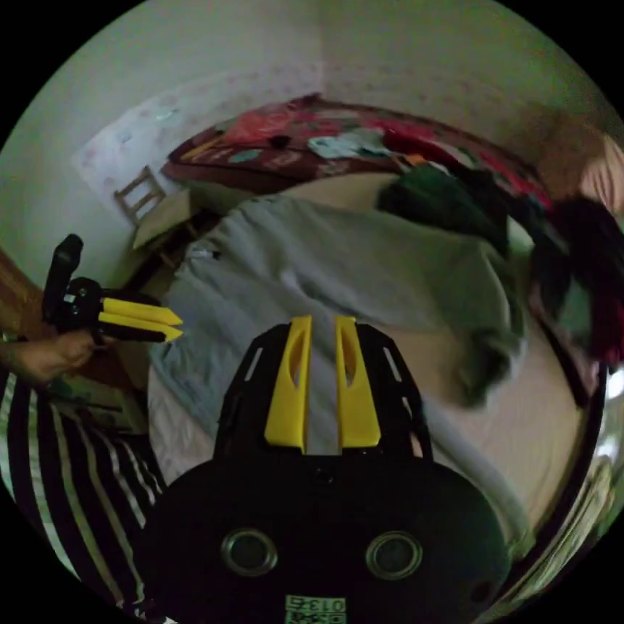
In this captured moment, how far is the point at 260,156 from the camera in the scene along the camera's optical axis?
3.749ft

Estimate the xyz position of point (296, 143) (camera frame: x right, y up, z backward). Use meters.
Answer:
(-0.119, 1.175, -1.147)

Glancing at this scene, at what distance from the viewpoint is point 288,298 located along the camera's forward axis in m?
0.450

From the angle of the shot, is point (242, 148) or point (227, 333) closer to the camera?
point (227, 333)

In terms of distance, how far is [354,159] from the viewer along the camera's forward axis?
91.2cm

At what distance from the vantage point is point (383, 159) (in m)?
0.872

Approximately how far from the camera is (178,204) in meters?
1.512

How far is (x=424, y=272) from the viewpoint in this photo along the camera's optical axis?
0.457 metres

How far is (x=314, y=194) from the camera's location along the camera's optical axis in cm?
64.2

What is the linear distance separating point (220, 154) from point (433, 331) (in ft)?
6.498

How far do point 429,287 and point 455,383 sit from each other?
0.752 ft

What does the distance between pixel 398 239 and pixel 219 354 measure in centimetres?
51.9

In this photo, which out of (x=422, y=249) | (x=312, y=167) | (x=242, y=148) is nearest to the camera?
(x=422, y=249)

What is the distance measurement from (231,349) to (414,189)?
642 mm

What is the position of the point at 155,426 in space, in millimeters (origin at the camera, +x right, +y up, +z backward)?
(-378, -265, -356)

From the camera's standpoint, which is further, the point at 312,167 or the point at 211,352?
the point at 312,167

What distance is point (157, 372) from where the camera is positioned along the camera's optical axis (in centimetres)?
42.4

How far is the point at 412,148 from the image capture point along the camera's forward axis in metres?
0.811

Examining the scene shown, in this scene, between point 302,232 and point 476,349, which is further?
point 302,232

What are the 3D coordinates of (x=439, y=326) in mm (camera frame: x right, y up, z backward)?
(284, -30, -399)

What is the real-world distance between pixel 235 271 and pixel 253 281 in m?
0.069

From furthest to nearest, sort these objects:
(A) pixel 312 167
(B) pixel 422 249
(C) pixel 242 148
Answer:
(C) pixel 242 148, (A) pixel 312 167, (B) pixel 422 249

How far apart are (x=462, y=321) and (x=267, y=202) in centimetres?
65.9
